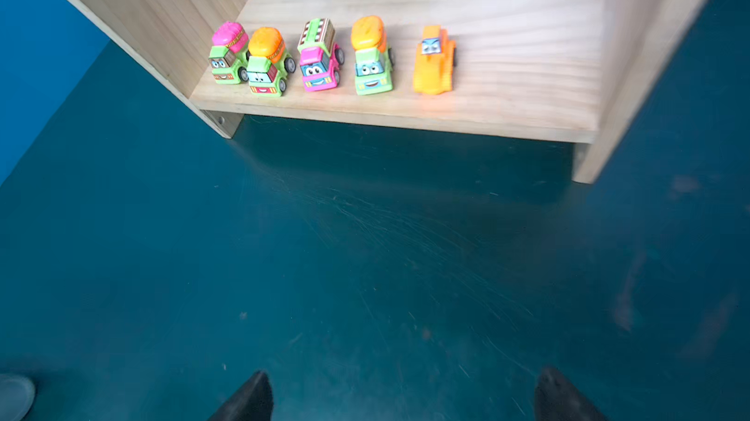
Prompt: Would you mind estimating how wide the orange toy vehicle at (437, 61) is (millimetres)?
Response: 31 millimeters

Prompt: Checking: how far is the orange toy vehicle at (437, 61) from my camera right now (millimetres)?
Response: 230 millimeters

